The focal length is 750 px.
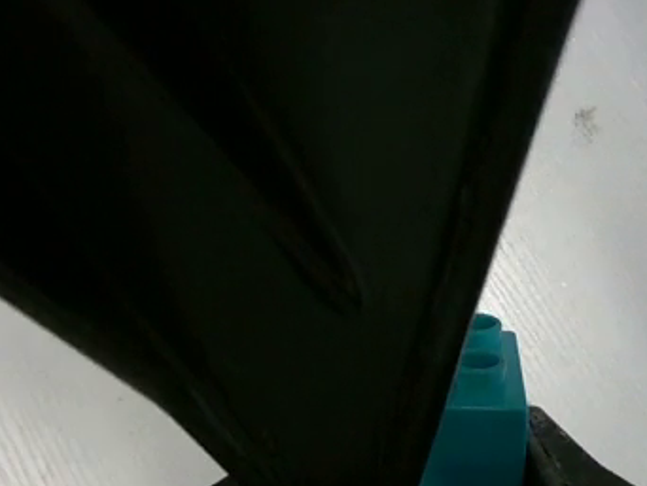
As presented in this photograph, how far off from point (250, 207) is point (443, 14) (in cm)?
2.3

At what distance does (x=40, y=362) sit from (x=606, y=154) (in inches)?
11.45

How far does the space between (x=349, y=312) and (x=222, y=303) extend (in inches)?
0.47

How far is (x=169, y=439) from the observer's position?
0.341 metres

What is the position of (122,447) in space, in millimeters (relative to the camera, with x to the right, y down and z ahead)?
(-90, 92, 341)

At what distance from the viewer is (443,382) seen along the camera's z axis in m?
0.073

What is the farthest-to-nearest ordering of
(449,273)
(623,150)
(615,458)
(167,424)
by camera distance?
(623,150)
(167,424)
(615,458)
(449,273)

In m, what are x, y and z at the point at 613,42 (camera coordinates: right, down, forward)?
(0.154, -0.107, 0.391)

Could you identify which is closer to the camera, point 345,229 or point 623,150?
point 345,229

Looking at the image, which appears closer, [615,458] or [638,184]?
[615,458]

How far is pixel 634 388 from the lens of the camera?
32.7 centimetres

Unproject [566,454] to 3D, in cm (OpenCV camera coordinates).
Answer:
(3.6, 3.2, 10.6)

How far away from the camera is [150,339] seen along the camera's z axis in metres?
0.074

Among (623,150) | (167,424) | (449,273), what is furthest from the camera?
(623,150)

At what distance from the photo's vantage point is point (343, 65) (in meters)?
0.058

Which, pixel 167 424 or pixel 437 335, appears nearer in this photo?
pixel 437 335

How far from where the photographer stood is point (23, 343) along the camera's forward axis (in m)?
0.362

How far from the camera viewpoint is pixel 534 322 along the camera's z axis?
1.125ft

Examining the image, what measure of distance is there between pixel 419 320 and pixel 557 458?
0.049 m

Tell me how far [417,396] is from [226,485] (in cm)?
4.2

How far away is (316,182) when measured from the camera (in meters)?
0.064

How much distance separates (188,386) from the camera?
77 millimetres
